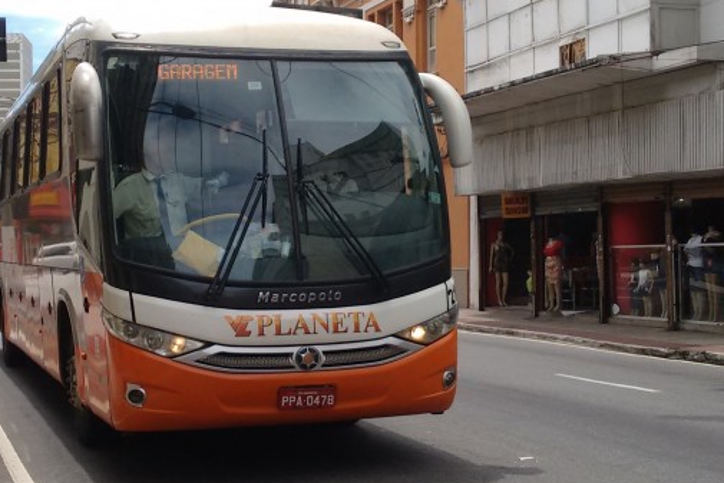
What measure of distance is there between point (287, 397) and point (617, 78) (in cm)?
1506

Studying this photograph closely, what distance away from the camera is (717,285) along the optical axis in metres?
19.8

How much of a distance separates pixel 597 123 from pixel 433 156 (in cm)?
1490

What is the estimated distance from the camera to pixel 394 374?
7306 millimetres

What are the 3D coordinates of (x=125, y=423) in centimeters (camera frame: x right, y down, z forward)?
(-155, 120, 705)

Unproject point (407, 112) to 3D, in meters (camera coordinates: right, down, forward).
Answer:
(0.33, -0.94, 7.84)

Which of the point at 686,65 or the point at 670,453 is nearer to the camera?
the point at 670,453

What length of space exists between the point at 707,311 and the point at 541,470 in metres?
13.2

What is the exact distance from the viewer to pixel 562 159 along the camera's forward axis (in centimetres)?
2318

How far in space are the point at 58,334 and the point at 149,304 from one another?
293cm

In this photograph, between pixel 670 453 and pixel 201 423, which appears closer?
pixel 201 423

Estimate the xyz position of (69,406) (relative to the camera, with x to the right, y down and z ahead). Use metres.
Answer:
(-3.07, 1.73, 11.24)

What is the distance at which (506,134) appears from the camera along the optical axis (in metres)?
25.7

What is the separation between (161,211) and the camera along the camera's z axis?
708 centimetres

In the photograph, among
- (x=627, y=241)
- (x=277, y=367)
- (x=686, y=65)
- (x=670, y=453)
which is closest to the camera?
(x=277, y=367)

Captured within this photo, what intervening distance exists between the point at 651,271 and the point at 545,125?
4.34 m

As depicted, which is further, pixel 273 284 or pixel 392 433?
pixel 392 433

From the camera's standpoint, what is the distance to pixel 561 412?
10.7 metres

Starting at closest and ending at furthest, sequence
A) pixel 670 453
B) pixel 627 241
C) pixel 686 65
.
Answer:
pixel 670 453, pixel 686 65, pixel 627 241

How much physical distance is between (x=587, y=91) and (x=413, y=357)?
15910 mm

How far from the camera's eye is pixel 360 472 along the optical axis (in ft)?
25.5

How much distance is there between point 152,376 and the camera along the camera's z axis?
22.6 ft

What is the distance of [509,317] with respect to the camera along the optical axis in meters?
25.6
